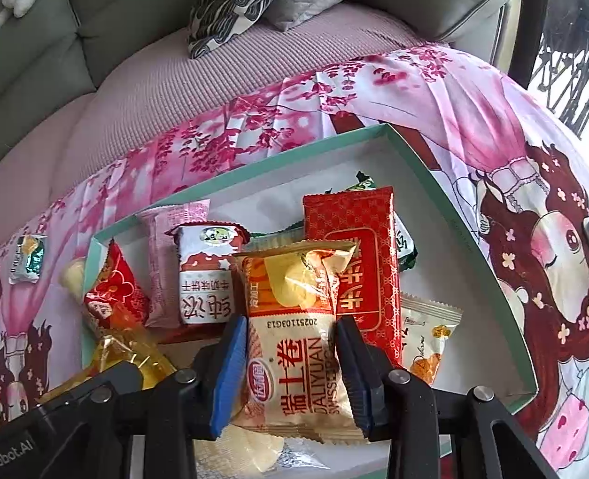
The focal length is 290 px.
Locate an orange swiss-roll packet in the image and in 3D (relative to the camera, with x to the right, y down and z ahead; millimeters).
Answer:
(298,338), at (1, 37, 104)

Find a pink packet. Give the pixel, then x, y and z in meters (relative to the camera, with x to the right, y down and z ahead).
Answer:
(164,263), at (-0.089, 0.016, 0.183)

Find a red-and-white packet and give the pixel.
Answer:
[206,277]

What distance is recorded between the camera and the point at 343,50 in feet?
1.187

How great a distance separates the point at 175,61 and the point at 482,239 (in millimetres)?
544

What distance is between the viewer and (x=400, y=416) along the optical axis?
0.200 feet

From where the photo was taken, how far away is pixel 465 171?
0.219 metres

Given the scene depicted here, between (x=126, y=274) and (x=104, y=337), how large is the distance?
0.060m

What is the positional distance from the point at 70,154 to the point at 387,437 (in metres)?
0.599

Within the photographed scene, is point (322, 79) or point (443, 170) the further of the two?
point (322, 79)

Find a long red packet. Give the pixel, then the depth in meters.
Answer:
[359,263], 0.159 meters

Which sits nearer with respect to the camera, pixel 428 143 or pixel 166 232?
pixel 166 232

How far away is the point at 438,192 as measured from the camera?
18.6 cm

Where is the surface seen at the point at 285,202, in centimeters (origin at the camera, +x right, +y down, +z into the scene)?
(-0.7, -3.0, 23.5)

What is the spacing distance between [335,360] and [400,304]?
0.062 m

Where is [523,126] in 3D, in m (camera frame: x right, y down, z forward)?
(0.256, -0.127, 0.229)

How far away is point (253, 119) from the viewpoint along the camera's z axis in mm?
304

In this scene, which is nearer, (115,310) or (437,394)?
(437,394)

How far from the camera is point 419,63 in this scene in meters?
0.309

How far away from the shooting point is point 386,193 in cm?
17.6

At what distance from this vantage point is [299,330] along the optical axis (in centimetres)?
10.5
